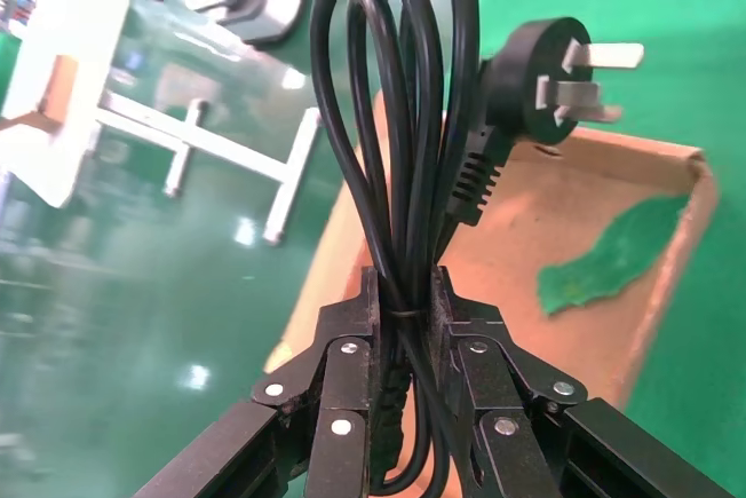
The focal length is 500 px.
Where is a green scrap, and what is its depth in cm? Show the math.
Location: (609, 259)
Opposite edges: (602, 234), (634, 280)
Apparent size = √((634 − 602)² + (280 − 234)²) = 56 px
Real size ≈ 3.2 cm
Distance from the camera = focal length × real size ÷ apparent size = 500 × 3.2 ÷ 56 = 28.6 cm
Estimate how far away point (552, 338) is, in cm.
30.2
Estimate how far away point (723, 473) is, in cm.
24.0
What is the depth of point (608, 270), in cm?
28.7
